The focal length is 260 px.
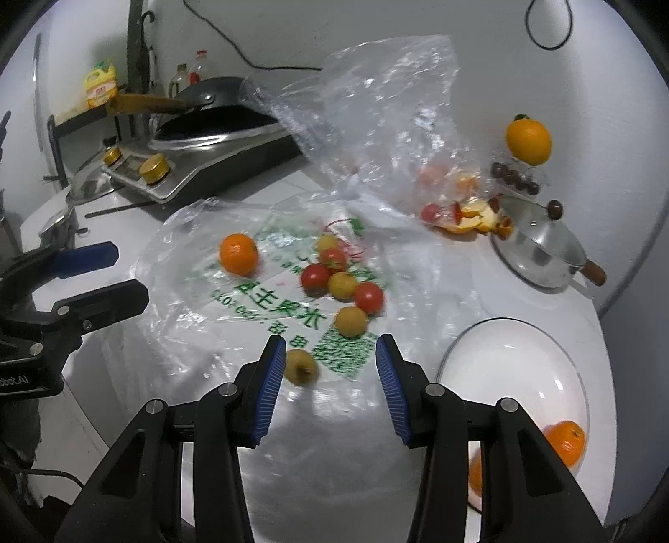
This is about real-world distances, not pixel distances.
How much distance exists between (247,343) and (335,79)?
0.974 feet

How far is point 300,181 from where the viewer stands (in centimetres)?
41.0

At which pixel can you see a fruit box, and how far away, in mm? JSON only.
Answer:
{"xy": [516, 178], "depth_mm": 371}

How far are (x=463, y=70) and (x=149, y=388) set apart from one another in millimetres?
704

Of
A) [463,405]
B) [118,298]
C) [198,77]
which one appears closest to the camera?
[463,405]

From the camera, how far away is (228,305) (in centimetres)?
22.0

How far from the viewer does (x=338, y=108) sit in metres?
0.27

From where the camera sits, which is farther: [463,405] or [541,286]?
[541,286]

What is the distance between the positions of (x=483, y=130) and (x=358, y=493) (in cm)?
63.8

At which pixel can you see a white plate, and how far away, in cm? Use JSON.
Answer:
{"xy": [514, 368], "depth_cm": 18.2}

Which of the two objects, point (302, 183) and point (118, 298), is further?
point (302, 183)

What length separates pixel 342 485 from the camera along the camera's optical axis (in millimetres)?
123

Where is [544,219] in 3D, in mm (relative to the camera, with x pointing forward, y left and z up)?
(264, -301, 76)

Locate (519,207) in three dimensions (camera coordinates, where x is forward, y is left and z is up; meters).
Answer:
(0.294, -0.275, 0.096)

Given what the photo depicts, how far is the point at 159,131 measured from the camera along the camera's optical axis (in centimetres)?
37.0

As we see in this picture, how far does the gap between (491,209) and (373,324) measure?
34.0cm

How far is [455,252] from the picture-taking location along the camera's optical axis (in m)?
0.31

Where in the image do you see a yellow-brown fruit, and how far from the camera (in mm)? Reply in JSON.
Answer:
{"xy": [300, 366], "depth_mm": 168}

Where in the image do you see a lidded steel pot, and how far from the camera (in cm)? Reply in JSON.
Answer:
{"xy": [539, 250], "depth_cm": 24.3}

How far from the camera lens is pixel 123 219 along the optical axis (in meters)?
0.31

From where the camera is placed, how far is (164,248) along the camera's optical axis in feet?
0.77

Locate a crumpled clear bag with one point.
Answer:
(376, 104)
